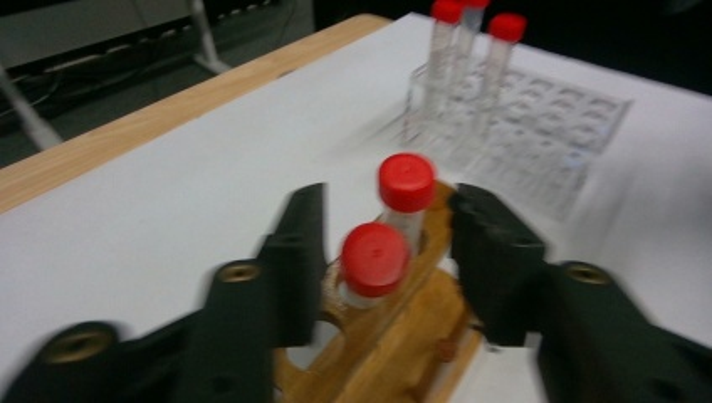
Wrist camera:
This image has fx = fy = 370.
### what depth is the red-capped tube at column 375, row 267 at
About 10.4 cm.

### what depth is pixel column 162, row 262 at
About 25.6 cm.

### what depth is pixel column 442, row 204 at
About 18.1 cm.

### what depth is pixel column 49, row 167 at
About 35.2 cm.

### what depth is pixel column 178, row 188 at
About 30.7 cm.

